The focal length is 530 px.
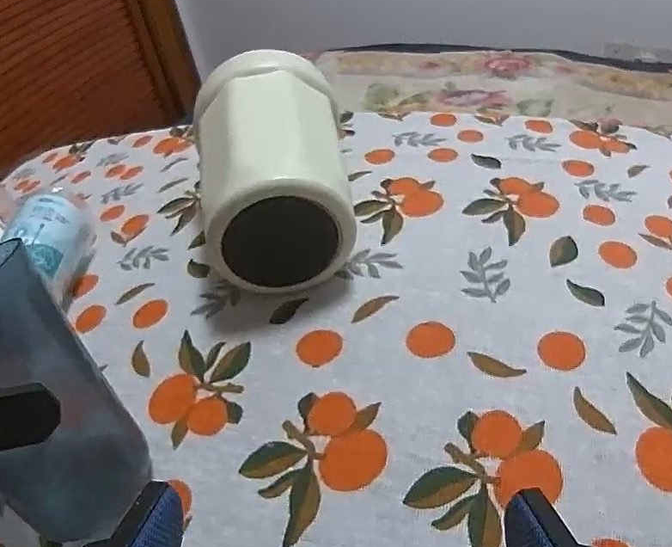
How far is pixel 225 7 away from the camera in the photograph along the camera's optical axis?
215.7 cm

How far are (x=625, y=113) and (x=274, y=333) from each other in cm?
100.3

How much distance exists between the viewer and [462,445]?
181 mm

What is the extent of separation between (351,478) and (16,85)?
108.5 centimetres

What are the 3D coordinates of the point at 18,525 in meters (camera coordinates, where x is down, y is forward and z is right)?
(0.105, 0.182, -0.141)

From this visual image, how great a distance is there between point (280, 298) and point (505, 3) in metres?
2.022

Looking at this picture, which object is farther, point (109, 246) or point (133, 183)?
point (133, 183)

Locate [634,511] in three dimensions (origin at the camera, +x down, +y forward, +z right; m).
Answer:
(0.077, 0.146, 0.103)

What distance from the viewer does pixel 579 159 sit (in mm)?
316

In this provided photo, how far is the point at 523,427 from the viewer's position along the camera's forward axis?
0.596ft

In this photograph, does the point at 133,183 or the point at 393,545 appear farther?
the point at 133,183

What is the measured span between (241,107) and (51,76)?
99.2 cm

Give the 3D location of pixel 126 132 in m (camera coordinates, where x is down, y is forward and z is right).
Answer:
(-0.370, 1.236, -0.524)

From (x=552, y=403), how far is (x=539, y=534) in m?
0.108

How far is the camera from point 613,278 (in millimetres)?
231

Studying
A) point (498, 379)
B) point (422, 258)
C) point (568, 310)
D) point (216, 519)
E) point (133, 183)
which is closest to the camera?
point (216, 519)

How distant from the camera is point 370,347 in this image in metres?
0.226

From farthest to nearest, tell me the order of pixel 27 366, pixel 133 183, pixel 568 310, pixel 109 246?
pixel 133 183
pixel 109 246
pixel 568 310
pixel 27 366

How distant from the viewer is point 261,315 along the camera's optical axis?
0.254m

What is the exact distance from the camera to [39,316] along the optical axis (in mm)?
145

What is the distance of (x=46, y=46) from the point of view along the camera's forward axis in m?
0.957

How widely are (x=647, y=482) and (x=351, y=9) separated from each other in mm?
2220

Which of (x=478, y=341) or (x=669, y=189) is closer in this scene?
(x=478, y=341)
